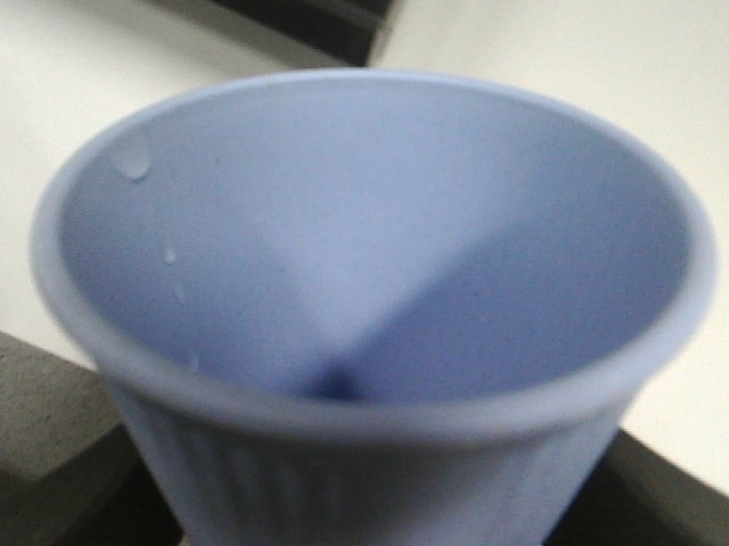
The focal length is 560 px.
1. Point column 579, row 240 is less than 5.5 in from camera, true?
yes
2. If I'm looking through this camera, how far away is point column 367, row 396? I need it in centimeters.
14.7 cm
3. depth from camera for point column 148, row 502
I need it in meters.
0.084 m
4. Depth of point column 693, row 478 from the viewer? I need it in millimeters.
75 mm
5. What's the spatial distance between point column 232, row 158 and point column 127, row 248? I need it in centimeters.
2.8 cm
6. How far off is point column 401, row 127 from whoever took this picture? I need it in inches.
4.6 in
